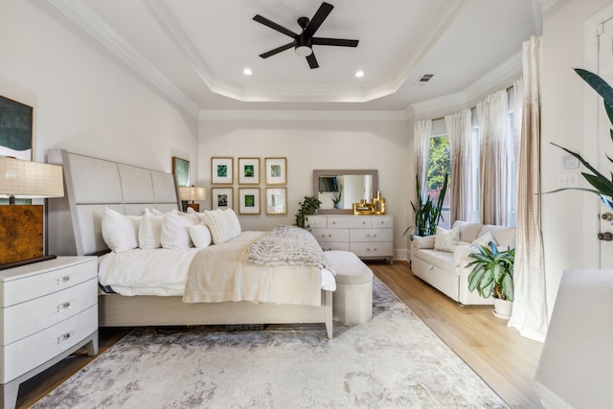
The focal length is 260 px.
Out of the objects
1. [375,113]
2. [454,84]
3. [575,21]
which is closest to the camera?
[575,21]

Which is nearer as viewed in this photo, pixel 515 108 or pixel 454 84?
pixel 515 108

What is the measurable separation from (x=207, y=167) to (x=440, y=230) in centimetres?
432

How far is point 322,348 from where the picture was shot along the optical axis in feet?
6.99

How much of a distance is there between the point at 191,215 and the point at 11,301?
5.27ft

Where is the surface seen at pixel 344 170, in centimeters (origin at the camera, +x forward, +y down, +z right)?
(529, -70, 77)

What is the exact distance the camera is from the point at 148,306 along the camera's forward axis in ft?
7.48

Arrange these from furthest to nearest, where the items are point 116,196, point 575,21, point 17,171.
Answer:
point 116,196, point 575,21, point 17,171

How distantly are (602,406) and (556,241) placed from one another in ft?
6.82

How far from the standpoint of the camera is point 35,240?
73.8 inches

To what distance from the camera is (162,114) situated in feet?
12.5

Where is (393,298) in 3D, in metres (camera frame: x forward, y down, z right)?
(3.19, 1.15, 1.06)

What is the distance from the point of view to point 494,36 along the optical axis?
2.83 m

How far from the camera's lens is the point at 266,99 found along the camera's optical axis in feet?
15.1

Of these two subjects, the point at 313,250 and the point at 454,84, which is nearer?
the point at 313,250

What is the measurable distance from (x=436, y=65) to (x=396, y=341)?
3.36m

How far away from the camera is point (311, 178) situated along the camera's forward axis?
5.29m

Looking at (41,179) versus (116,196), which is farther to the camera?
(116,196)

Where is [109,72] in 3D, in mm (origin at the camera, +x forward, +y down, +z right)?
(2812, -1424, -2120)

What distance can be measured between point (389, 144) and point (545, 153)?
3178 mm

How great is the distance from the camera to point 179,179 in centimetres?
432

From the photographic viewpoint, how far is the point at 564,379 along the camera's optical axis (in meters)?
0.68

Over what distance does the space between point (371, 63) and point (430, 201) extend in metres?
2.37
